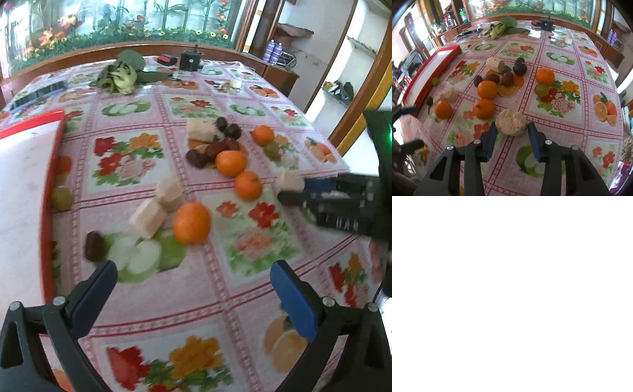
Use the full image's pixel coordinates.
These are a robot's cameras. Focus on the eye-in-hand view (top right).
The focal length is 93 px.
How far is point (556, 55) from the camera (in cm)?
21.8
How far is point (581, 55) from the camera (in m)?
0.213
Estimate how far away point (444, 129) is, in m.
0.140
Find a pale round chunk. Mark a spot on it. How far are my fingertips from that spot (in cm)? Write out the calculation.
Where the fingertips would meet: at (512, 126), depth: about 12.9 cm
Pale round chunk: at (511, 122), depth: about 10.7 cm
Forward = object depth - fingertip depth = 10.7 - 12.9 = -2.2 cm
Right of the fingertips: about -0.1 cm
Down from the fingertips: about -1.1 cm
Straight-line distance = sqrt(forward^2 + right^2 + down^2) = sqrt((-2.2)^2 + (-0.1)^2 + (-1.1)^2) = 2.5 cm
